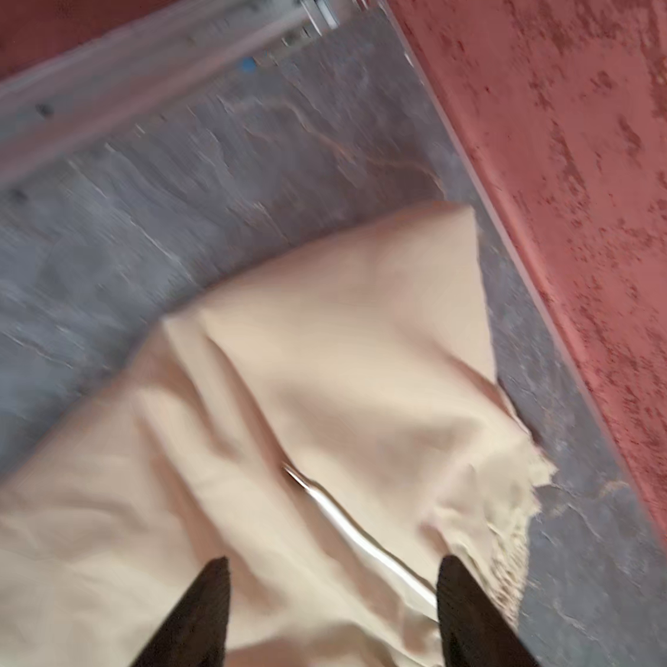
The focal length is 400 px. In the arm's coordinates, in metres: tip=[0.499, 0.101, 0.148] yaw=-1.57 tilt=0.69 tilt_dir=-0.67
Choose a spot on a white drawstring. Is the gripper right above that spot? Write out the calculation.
White drawstring: at (354, 539)
Going straight down, the gripper lands at: (227, 480)
Gap right in the picture ≈ 0.065 m
Gap up in the picture ≈ -0.035 m
Picture right, in the arm's axes = (cos(yaw), sin(yaw)) = (cos(-1.57), sin(-1.57)) = (0.001, -1.000)
Picture up, in the arm's axes = (-sin(yaw), cos(yaw)) = (1.000, 0.001)
Move = gap right × picture right + gap up × picture up = 0.065 × (0.001, -1.000) + (-0.035) × (1.000, 0.001) = (-0.035, -0.065) m
Goal = tip + move = (0.499, 0.101) + (-0.035, -0.065) = (0.464, 0.036) m
Distance to move = √((-0.035)² + (-0.065)²) = 0.074 m
Lined up (within 0.02 m)? 0.074 ≥ 0.02, so no
